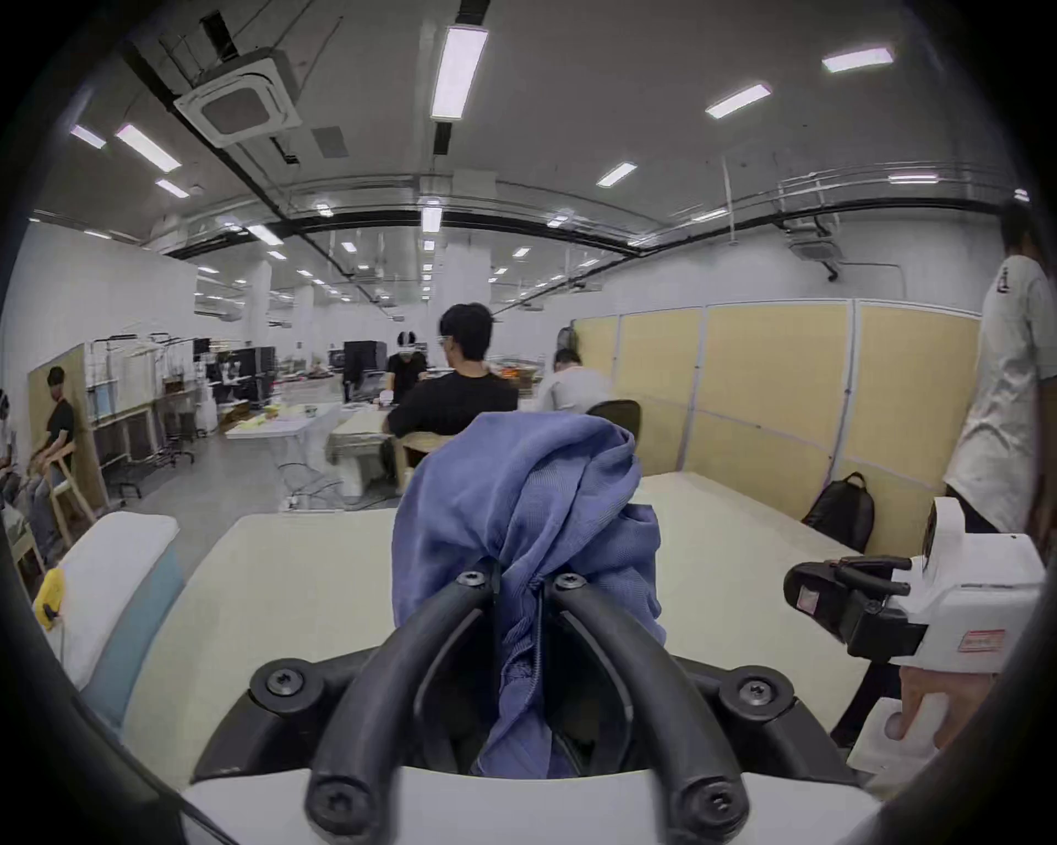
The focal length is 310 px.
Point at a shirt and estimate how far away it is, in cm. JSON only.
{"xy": [442, 406], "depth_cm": 112.9}
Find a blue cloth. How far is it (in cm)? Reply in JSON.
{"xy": [526, 509], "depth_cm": 9.7}
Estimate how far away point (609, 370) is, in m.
2.76
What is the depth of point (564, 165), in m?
5.15
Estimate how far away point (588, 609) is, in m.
0.07
